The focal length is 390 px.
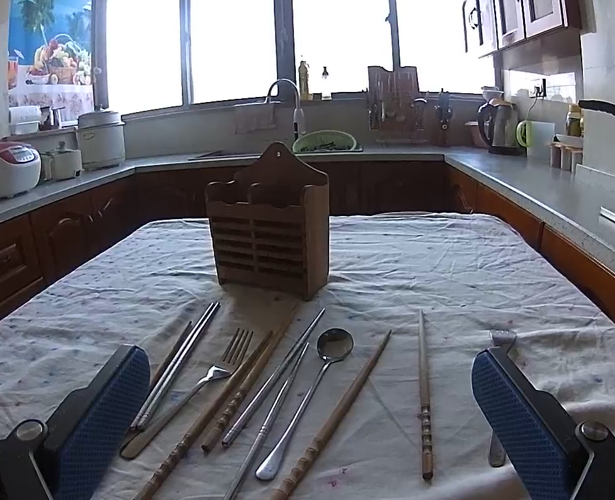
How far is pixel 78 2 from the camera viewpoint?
187.8cm

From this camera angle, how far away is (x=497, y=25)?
51.85 inches

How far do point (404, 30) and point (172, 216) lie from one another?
1.715m

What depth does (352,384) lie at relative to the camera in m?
0.319

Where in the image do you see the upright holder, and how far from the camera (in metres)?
(267, 235), 0.474 metres

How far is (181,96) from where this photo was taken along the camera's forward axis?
2319 mm

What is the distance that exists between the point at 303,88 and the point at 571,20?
4.904 feet

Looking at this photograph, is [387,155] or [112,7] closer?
[387,155]

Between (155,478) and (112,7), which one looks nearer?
(155,478)

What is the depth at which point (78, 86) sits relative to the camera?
2087 millimetres

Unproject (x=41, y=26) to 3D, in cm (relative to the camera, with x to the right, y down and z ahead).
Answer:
(-158.6, -130.6, 160.4)

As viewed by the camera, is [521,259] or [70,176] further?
[70,176]

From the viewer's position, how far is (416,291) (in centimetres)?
47.7

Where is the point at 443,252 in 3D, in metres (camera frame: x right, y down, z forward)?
(0.218, 0.006, 0.597)

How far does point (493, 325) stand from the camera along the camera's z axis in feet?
1.256

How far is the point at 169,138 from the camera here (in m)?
2.252

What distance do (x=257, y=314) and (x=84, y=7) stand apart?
2731 mm

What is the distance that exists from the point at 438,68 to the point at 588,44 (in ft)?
4.531
